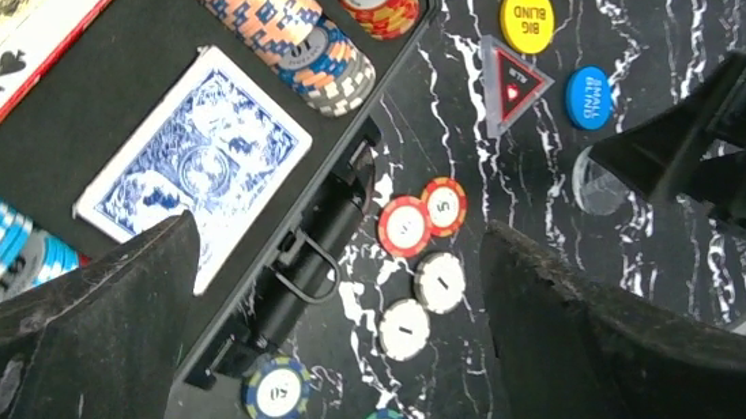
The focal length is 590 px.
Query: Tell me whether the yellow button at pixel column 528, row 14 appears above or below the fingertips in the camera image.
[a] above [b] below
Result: [a] above
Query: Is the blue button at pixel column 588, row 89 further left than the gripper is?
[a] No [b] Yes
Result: [a] No
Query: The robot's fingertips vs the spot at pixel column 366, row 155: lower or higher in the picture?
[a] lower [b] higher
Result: [a] lower
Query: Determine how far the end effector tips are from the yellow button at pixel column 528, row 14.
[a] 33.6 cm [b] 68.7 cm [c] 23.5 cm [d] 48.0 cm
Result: [a] 33.6 cm
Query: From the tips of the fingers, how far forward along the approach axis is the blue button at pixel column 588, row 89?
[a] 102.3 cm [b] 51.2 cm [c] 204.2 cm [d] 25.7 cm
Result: [d] 25.7 cm
